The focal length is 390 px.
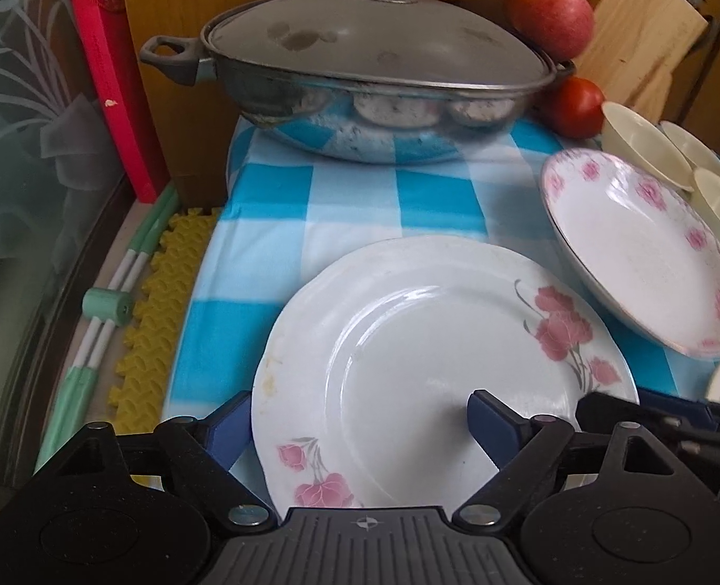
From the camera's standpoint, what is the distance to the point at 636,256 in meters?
0.230

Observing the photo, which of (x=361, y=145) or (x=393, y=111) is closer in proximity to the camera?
(x=393, y=111)

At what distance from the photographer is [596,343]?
0.555 feet

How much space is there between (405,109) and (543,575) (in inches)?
8.23

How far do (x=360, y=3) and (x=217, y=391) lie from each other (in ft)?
0.868

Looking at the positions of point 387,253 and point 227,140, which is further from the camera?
point 227,140

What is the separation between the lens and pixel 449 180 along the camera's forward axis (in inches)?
10.43

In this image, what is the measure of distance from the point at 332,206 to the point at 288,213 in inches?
1.08

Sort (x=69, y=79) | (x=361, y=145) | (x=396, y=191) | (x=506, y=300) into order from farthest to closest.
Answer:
1. (x=69, y=79)
2. (x=396, y=191)
3. (x=361, y=145)
4. (x=506, y=300)

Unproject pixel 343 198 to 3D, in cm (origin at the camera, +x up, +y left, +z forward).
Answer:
(6.0, 1.1, 24.4)

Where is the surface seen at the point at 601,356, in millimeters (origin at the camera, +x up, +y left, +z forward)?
(-30, -119, 165)

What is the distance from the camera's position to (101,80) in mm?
456

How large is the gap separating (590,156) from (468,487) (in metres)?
0.257

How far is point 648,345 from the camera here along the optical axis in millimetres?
195

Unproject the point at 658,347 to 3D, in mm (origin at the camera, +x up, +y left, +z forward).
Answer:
(-33, -189, 195)

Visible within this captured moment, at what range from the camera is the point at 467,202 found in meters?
0.253

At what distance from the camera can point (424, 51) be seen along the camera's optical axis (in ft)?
0.640

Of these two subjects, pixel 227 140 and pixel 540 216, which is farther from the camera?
pixel 227 140

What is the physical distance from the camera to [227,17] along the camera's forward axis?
250 millimetres

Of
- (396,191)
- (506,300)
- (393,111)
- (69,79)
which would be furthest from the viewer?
(69,79)

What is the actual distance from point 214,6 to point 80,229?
1.360 ft

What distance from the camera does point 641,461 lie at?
70 millimetres

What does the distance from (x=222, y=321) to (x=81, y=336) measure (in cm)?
49.3
